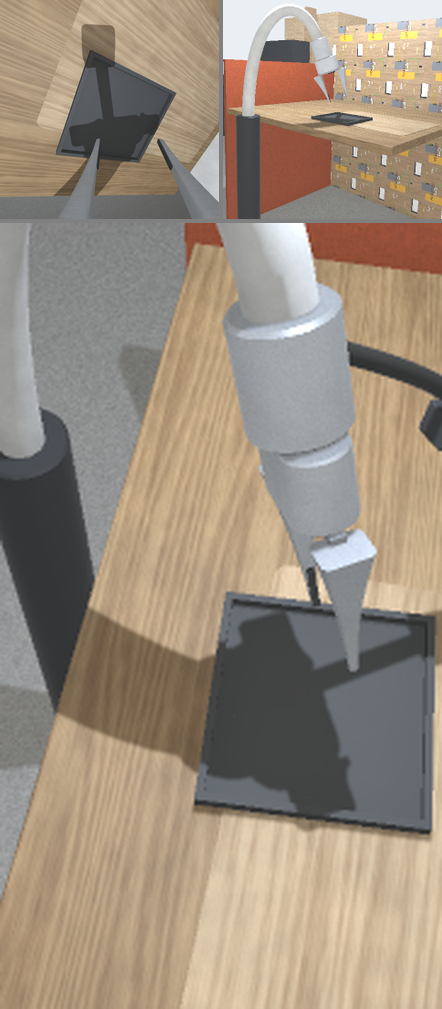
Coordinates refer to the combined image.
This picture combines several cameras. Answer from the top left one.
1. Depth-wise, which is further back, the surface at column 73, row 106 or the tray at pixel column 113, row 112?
The tray at pixel column 113, row 112
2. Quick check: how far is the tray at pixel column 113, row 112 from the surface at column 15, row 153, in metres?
0.176 m
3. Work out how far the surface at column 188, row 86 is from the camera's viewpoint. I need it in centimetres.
26.0 cm
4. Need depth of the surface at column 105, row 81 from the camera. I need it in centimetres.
19.3 cm
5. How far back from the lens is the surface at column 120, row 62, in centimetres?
19.4 cm
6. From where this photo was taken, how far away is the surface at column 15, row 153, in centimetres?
19.1 cm
